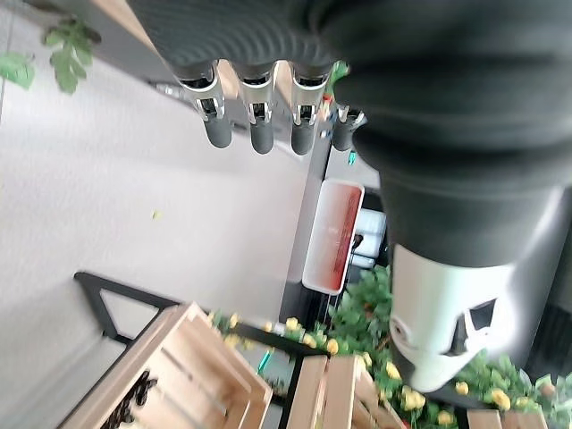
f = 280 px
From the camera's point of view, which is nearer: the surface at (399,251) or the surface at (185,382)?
The surface at (399,251) is nearer.
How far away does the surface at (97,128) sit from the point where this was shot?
Approximately 1112 mm.
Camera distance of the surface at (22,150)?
Estimated at 886 mm.
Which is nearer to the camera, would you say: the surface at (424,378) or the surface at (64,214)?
The surface at (424,378) is closer.
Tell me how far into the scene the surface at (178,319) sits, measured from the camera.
About 834 mm.
